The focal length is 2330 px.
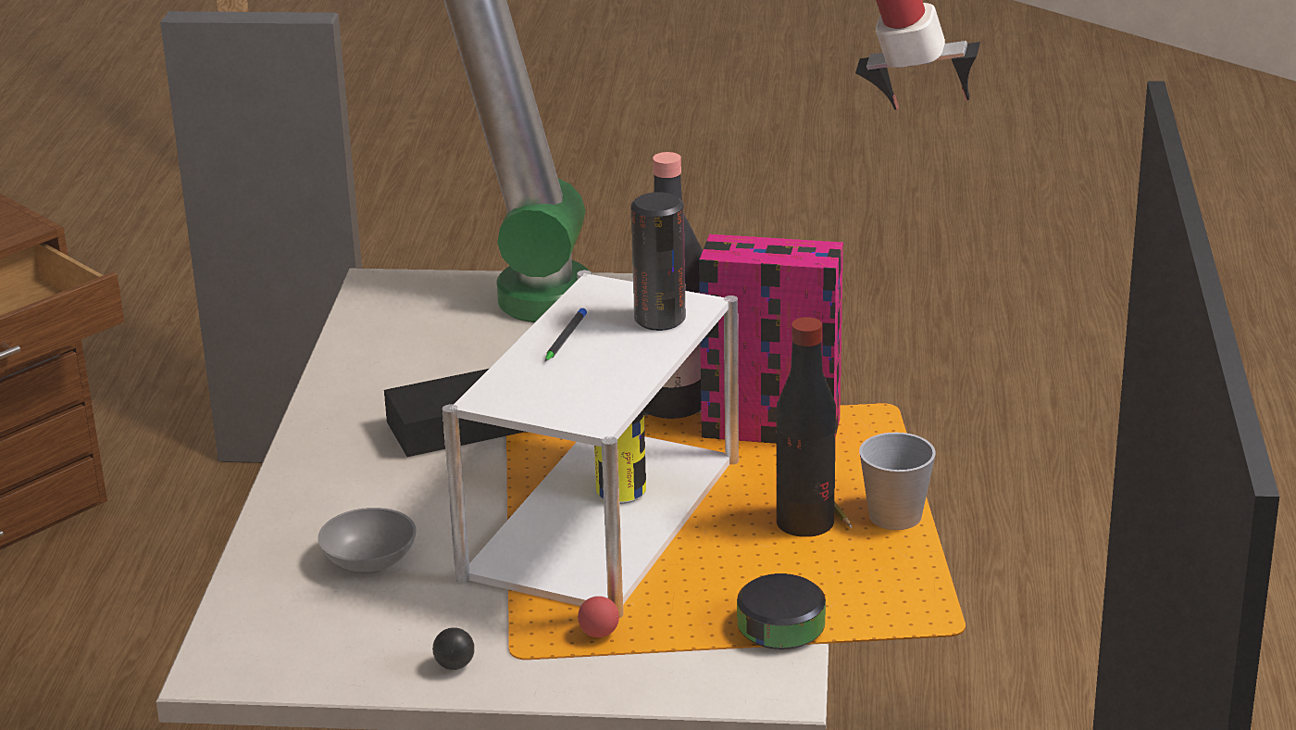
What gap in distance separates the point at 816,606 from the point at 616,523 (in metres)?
0.206

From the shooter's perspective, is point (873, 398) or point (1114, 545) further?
point (873, 398)

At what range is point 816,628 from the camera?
87.72 inches

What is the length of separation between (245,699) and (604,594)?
1.192 ft

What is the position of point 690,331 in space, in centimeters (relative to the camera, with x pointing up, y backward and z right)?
(3.4, -237.4, 4.3)

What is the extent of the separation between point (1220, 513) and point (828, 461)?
40.8 cm

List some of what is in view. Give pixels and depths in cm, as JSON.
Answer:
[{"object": "cup", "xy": [896, 478], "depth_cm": 236.1}, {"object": "box", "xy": [764, 323], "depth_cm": 249.1}]

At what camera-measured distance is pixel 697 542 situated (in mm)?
2392

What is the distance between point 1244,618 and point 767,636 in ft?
1.474

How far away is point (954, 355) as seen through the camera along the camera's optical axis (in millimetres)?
4582

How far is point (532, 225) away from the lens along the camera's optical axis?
9.095 ft

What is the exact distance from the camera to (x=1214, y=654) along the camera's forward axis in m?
2.166

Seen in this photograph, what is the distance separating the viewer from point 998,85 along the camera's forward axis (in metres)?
5.790

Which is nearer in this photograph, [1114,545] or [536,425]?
[536,425]

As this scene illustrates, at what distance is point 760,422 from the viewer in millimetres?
2551

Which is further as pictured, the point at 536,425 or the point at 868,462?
the point at 868,462

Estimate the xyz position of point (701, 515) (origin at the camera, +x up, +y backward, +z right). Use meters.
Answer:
(-0.157, -2.436, 0.056)

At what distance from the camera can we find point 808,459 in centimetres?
235.0
